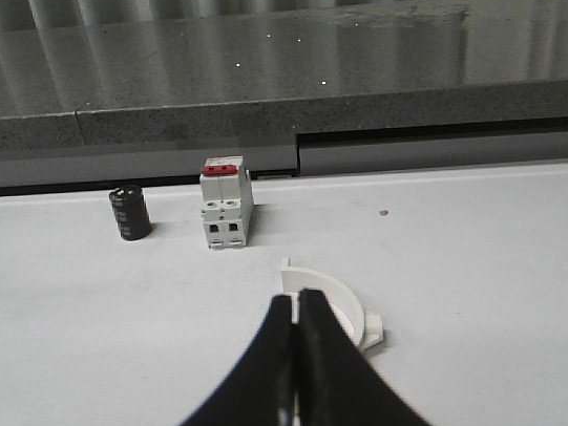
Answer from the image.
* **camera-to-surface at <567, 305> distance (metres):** 0.364
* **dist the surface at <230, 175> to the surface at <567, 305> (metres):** 0.280
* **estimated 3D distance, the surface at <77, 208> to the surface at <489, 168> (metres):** 0.444
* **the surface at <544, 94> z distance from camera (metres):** 0.516
